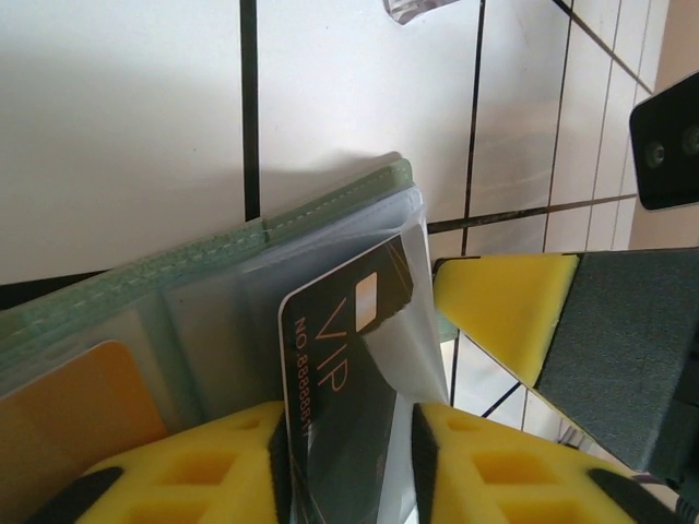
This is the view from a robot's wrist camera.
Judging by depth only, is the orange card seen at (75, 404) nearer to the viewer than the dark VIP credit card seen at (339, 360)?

yep

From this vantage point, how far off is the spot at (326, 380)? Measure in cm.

The camera is 9.3 centimeters from the spot at (326, 380).

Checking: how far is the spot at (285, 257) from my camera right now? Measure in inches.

It's roughly 3.8 inches from the lens.

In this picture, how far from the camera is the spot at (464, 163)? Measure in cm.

About 16.0 centimeters from the camera.

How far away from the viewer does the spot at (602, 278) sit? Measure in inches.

Around 4.2 inches.

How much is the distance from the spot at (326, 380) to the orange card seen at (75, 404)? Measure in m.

It's about 0.046 meters.

